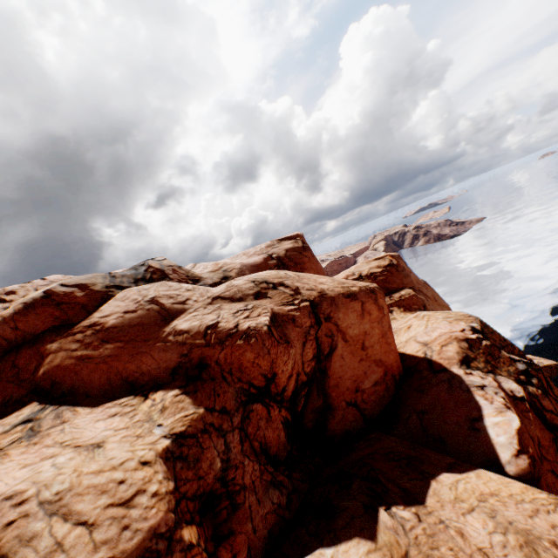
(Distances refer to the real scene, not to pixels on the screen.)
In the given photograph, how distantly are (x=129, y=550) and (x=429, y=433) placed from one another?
17.2 m

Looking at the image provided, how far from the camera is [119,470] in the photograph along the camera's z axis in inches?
355

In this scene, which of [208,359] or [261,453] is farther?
[208,359]

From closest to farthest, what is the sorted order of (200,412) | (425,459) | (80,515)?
(80,515), (200,412), (425,459)

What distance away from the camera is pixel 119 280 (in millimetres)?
20266

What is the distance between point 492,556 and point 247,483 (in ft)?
29.2

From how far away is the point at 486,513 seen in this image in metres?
10.8

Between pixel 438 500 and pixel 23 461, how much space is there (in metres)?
15.6

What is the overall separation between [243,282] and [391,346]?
40.1ft

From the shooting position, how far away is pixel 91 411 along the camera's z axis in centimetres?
1257

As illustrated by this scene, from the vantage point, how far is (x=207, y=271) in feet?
80.0

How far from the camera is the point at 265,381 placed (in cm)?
1474

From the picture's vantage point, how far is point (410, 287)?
3991cm

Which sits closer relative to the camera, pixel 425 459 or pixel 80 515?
pixel 80 515

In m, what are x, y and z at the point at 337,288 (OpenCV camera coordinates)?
(4.47, 0.70, 21.19)

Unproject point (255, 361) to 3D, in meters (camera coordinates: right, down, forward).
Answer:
(-1.20, 4.27, 14.47)

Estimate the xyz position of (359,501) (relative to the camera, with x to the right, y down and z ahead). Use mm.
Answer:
(3164, 8739, 10945)

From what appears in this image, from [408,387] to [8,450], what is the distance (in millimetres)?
22593

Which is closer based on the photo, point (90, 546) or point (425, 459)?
point (90, 546)

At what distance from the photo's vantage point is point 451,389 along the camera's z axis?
18672 mm

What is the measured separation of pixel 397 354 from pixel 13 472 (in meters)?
22.1

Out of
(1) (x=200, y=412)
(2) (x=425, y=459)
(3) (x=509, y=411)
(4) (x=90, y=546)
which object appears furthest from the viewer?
(3) (x=509, y=411)

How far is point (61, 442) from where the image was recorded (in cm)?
1048
